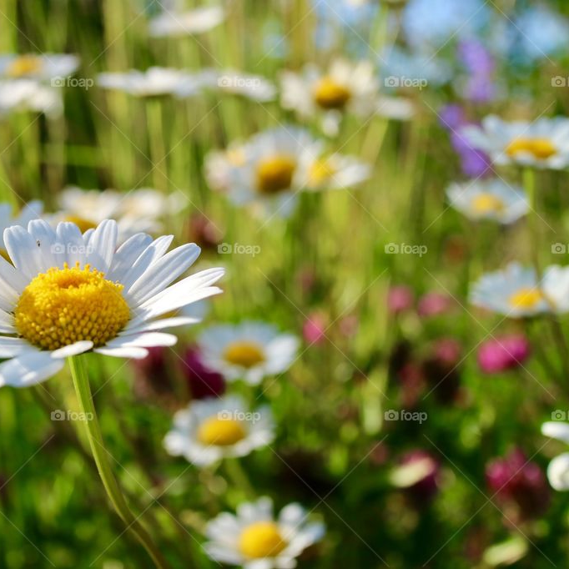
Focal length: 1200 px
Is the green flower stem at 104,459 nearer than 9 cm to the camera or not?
No

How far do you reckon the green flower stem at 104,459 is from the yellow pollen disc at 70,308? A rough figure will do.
The real-world distance between the green flower stem at 104,459 and the yellow pollen disc at 70,308 is approximately 3 cm.

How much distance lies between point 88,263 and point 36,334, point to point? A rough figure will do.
Measured point to point, point 88,263 and point 36,334 are 2 cm apart.

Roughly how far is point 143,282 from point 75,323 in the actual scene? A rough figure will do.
The Euclidean distance from point 143,282 to point 75,323 measures 2 cm.

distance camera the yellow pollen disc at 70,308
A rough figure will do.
Looking through the camera, the yellow pollen disc at 70,308 is about 20 cm away.

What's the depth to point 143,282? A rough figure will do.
Measured from the camera, point 143,282 is 21 cm away.

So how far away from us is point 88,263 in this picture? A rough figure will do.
The camera is separated from point 88,263 by 22 cm.

